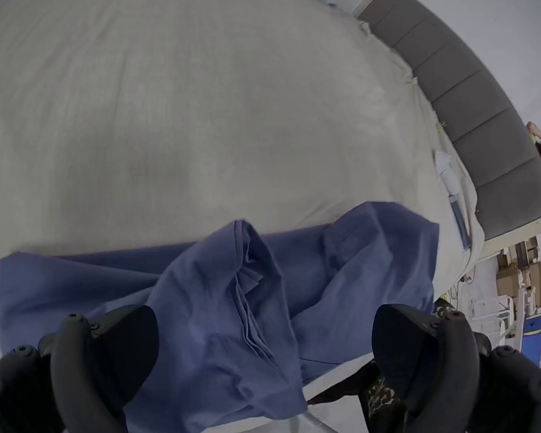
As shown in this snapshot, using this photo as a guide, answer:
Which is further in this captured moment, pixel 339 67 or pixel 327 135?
pixel 339 67

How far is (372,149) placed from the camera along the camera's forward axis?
33.1cm

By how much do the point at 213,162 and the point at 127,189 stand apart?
0.081 meters

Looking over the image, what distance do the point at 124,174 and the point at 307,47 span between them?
15.96 inches

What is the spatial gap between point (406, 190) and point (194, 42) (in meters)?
0.411

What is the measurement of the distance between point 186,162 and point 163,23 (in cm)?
24.0

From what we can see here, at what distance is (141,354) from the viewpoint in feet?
0.223

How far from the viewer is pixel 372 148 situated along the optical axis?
1.083ft

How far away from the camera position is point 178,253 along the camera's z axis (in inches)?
6.27

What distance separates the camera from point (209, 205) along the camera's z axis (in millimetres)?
184

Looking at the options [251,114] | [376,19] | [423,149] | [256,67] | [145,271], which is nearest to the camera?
[145,271]

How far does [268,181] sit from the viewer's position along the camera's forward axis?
0.220m

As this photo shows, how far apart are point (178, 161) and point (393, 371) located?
205mm

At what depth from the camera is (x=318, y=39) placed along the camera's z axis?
384 millimetres

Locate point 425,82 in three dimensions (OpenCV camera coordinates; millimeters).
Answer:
(557, -462, 562)

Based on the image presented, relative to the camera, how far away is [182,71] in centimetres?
20.4

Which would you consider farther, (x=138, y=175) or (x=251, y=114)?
(x=251, y=114)

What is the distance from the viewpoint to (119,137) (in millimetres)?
157

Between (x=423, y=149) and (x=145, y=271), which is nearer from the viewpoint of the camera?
(x=145, y=271)

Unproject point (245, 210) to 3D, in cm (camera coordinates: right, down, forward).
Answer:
(-2.3, -0.5, 19.9)

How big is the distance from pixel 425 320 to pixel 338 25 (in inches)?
31.28

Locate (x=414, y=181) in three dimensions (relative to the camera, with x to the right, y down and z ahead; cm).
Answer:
(28.2, -6.4, 37.2)

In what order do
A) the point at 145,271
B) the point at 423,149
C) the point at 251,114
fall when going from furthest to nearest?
the point at 423,149 > the point at 251,114 > the point at 145,271
